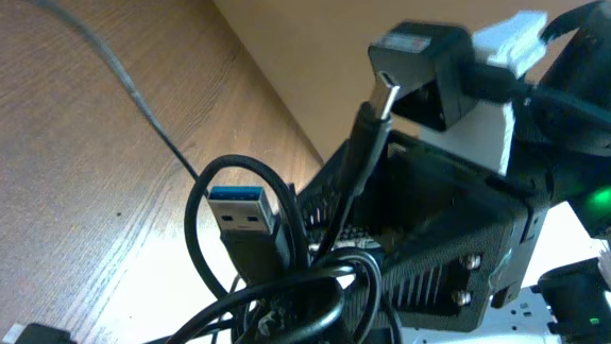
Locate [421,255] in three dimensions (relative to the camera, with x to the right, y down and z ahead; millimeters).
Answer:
(45, 33, 134)

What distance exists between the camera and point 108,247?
34.0cm

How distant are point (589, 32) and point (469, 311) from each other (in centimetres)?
14.6

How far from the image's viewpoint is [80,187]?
337 mm

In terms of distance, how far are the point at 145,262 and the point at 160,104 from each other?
22.5 centimetres

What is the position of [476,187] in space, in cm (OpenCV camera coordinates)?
(7.5, 0.7, 15.1)

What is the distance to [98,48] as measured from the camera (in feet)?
1.38

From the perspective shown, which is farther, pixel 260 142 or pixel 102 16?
pixel 260 142

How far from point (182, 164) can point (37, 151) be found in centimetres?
17.8

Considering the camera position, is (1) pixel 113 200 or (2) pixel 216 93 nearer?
(1) pixel 113 200

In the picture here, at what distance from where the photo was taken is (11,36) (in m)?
0.33

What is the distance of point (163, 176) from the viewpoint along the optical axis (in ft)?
1.44

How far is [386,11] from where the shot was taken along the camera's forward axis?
708 mm

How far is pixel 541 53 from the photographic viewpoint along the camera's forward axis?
0.15 m

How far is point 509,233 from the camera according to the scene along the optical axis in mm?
138

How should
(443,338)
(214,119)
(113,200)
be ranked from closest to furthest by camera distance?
(113,200), (443,338), (214,119)

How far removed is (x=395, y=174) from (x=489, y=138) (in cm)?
5.1

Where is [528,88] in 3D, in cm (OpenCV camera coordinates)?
(9.3, -3.5, 14.3)

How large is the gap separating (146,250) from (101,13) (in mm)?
312

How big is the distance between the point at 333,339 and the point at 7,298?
0.31 m

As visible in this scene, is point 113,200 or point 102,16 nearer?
point 113,200

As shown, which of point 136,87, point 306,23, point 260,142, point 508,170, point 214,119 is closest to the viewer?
point 508,170

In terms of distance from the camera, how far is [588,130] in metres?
0.17
